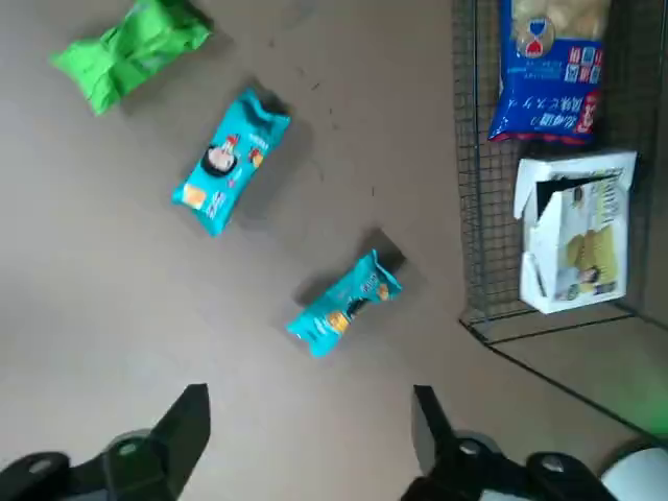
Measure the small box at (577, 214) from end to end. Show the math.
Actual size ~ 15.6 cm
Opposite edges: (574, 157), (582, 306)
Apparent size = sqrt((582 - 574)**2 + (306 - 157)**2) = 149 px
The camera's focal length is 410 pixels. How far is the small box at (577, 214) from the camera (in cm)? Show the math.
Distance = focal length * actual size / apparent size = 410 * 15.6 / 149 = 42.9 cm
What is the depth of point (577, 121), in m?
0.382
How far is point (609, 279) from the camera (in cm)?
42.0
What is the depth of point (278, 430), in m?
0.476
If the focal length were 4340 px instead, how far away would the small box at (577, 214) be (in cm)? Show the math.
Distance = focal length * actual size / apparent size = 4340 * 15.6 / 149 = 454.4 cm
